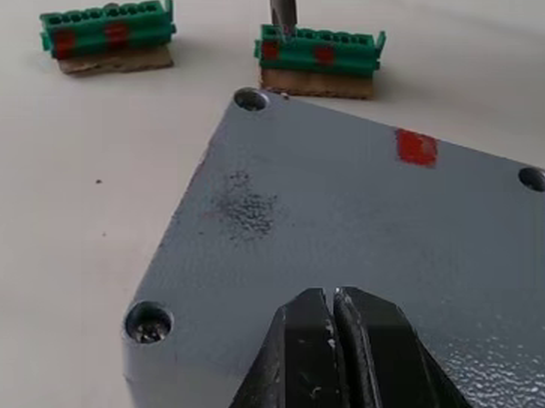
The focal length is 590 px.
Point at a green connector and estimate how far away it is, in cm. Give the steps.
Pixel: (84, 32)
Edge pixels: (41, 39), (171, 18)
Apparent size = sqrt((171 - 41)^2 + (39 - 18)^2) = 132 px
Real size: about 4.8 cm
Distance = focal length * real size / apparent size = 590 * 4.8 / 132 = 21.5 cm
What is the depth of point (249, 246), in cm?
11.3
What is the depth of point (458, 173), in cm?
13.8
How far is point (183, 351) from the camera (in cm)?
10.0
